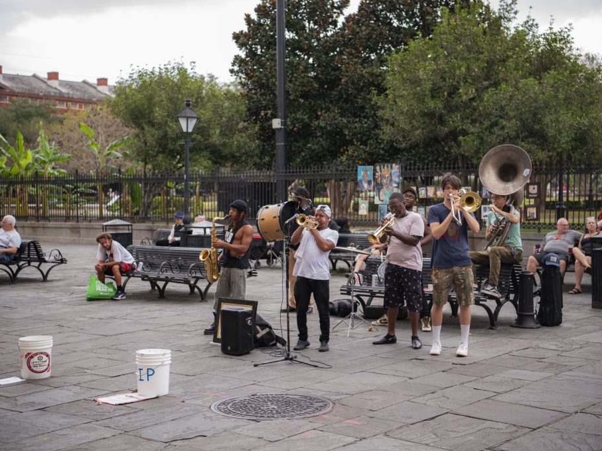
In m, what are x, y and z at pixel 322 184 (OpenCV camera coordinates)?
(0.56, -1.09, 19.49)

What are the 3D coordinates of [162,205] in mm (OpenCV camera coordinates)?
(-4380, -621, 23556)

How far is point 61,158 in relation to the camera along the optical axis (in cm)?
3216

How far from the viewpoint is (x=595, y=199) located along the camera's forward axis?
15.7m

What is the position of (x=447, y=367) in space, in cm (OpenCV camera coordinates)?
(148, 144, 746)

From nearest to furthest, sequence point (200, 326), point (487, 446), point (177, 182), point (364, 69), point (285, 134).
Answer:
1. point (487, 446)
2. point (200, 326)
3. point (285, 134)
4. point (177, 182)
5. point (364, 69)

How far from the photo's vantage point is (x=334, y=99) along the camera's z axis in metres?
28.4

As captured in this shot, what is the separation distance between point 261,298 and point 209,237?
4.73 metres

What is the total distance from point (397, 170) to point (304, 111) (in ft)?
37.7

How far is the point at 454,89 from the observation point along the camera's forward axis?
82.2 ft

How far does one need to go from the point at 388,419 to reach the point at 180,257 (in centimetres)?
786

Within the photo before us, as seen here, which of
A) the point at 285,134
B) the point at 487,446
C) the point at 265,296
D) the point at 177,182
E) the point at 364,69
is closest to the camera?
the point at 487,446

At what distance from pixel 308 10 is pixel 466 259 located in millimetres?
22221

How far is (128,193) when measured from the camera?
2618cm

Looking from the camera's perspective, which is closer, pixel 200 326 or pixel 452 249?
pixel 452 249

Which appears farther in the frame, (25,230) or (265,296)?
(25,230)

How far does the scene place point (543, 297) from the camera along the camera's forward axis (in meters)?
9.73

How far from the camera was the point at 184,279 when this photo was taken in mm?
12447

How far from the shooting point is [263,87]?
1140 inches

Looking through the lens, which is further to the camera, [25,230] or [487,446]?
[25,230]

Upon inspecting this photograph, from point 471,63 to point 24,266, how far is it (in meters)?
15.8

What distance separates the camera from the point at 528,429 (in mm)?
5374

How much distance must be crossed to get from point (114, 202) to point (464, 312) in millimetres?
20639
